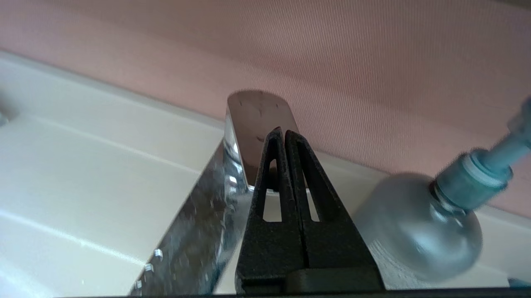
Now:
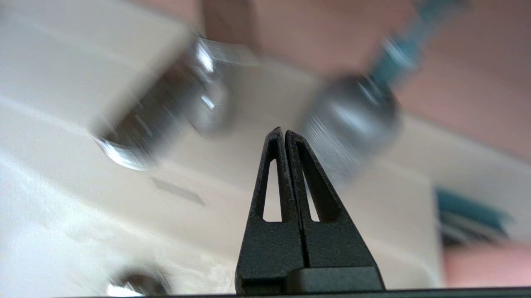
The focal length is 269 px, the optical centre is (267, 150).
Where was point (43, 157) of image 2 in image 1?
[54, 270]
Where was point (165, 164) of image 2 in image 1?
hidden
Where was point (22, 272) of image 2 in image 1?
out of view
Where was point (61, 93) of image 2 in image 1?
[77, 198]
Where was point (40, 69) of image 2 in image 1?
[57, 171]
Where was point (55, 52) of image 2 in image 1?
[74, 149]
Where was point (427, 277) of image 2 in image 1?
out of view
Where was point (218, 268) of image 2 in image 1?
out of view
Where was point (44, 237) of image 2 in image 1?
out of view
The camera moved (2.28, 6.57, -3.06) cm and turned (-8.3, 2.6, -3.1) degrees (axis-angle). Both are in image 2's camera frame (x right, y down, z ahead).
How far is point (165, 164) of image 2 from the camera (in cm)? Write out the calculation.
Same point in image 1: hidden, so can't triangulate
Depth by eye ≈ 28.0 cm
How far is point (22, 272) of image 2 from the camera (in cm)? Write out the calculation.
Same point in image 1: out of view, so can't triangulate
Depth by eye ≈ 29.2 cm
